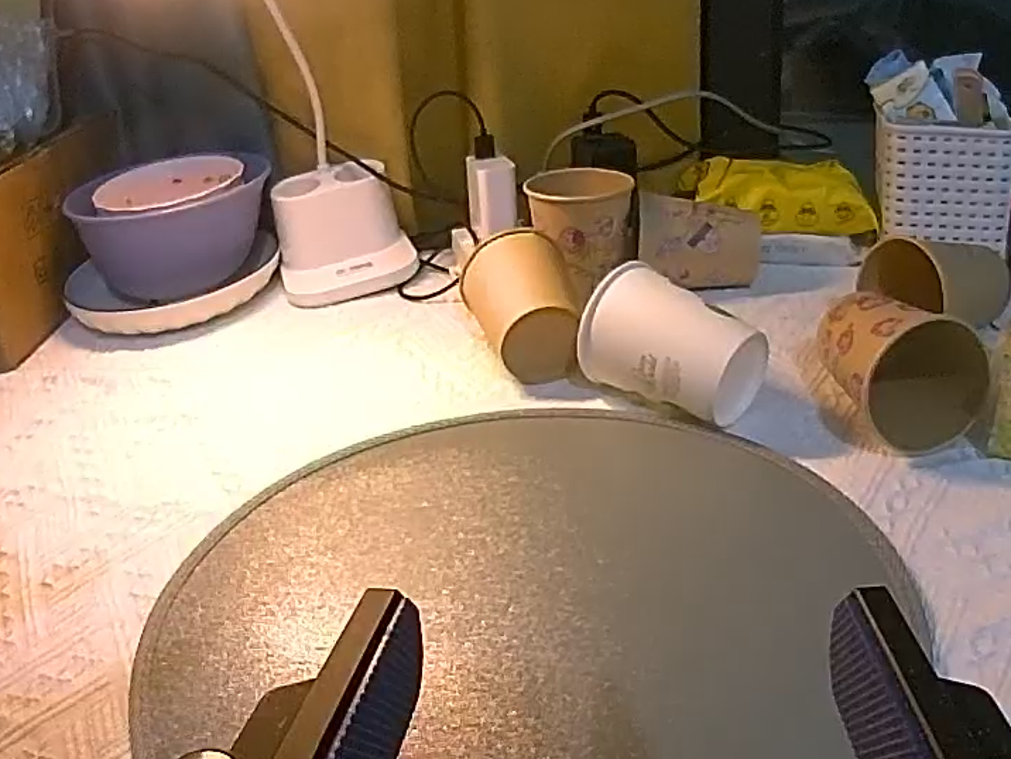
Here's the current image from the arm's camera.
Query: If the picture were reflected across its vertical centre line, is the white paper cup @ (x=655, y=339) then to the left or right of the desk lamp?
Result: left
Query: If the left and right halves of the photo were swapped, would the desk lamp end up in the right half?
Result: yes
